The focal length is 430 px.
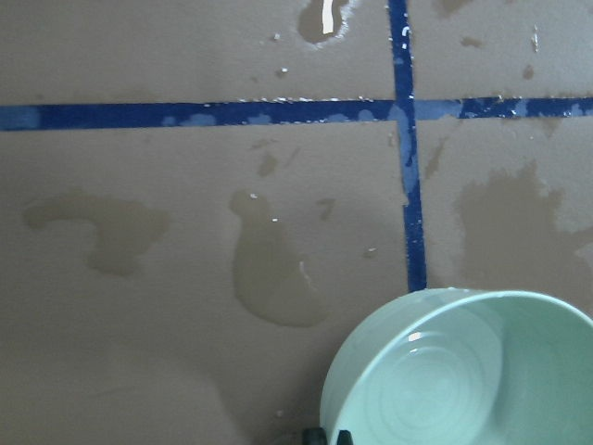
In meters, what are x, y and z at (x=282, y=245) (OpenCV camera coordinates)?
(-0.007, 0.009, 0.191)

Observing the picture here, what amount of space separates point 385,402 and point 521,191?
127 millimetres

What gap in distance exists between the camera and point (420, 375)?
203 millimetres

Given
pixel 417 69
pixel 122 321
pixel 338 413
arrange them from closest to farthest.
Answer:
pixel 338 413, pixel 122 321, pixel 417 69

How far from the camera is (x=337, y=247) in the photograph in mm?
198

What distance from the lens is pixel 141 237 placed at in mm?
176

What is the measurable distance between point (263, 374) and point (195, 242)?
65 millimetres

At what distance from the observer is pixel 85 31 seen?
0.17m

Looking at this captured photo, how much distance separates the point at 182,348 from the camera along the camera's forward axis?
7.11 inches

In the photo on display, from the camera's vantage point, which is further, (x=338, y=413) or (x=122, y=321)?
(x=122, y=321)

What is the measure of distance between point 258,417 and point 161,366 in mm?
48

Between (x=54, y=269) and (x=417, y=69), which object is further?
(x=417, y=69)

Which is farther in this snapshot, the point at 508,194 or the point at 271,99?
the point at 508,194

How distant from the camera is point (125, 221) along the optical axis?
174 millimetres

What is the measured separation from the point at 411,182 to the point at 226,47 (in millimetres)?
104

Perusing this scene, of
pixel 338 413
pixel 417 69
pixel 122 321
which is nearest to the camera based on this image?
pixel 338 413

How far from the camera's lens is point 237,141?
0.608 ft

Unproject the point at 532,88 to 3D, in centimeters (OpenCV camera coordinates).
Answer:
(12.2, -7.1, 22.4)

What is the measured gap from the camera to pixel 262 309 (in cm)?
18.9

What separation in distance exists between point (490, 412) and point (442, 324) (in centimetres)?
5.2

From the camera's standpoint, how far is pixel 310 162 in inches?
7.63

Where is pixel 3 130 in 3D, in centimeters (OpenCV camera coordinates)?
(-11.1, -3.6, 16.2)

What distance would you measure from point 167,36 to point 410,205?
0.13 meters
